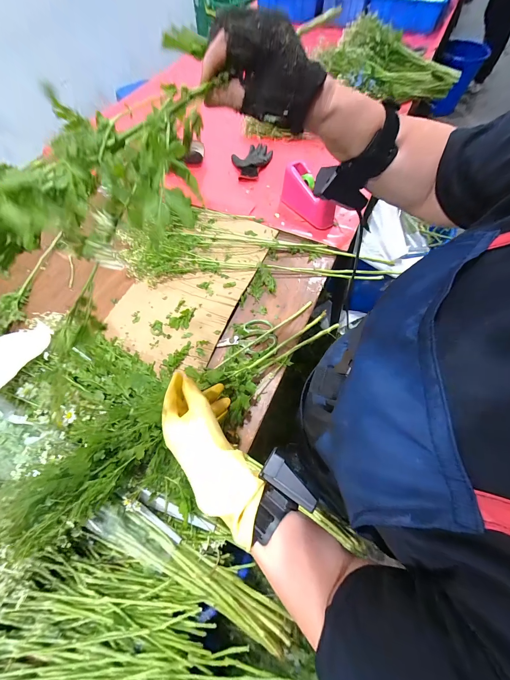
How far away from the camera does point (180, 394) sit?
0.415 m

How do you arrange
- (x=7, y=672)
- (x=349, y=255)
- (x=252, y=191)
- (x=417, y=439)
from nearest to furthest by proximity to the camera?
(x=417, y=439) → (x=7, y=672) → (x=349, y=255) → (x=252, y=191)

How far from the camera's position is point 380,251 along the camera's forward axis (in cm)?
104.7

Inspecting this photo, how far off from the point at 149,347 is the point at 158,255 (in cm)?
24.8

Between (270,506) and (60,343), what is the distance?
28.1cm

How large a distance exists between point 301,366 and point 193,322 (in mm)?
804

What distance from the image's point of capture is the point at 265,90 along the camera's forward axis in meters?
0.250

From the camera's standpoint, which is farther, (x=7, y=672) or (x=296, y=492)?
(x=7, y=672)

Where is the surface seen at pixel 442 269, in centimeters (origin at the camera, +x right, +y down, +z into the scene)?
(15.9, -5.9, 22.1)

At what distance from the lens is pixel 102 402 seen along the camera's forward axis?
1.580 feet

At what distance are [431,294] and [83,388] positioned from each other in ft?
1.795

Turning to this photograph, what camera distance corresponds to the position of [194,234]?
0.788 meters

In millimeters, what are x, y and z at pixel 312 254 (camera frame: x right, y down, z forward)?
(169, -253, 770)

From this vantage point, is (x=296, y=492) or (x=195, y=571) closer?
(x=296, y=492)

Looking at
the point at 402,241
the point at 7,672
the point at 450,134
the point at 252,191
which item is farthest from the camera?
the point at 402,241

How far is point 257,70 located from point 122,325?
60.2 cm

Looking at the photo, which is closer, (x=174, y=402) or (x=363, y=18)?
(x=174, y=402)

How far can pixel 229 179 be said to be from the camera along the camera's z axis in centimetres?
92.2

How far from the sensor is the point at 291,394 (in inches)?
54.43

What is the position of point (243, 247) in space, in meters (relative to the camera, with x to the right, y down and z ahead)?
(-0.034, -0.280, 0.784)

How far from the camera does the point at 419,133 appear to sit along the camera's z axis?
297 mm

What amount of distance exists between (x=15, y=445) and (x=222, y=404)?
1.178 ft

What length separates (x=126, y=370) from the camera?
55.6 cm
